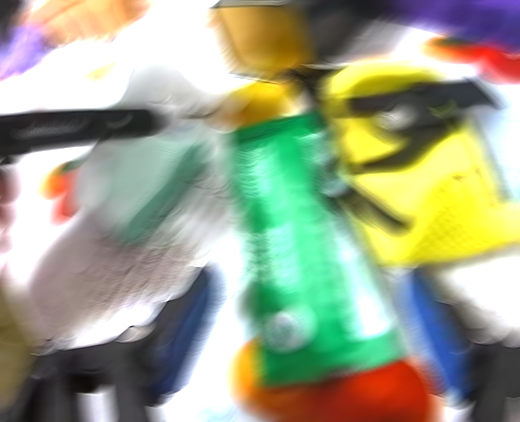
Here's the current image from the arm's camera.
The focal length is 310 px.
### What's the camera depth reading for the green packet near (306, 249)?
4.9 in

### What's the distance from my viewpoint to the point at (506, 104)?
5.2 in

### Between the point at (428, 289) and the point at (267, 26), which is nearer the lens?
The point at (428, 289)

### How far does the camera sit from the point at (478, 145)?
4.5 in

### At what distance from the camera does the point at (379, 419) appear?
3.6 in

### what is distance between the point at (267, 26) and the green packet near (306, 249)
5.5 in

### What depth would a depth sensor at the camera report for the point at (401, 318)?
4.3 in

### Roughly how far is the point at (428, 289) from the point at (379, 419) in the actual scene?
2.1 in

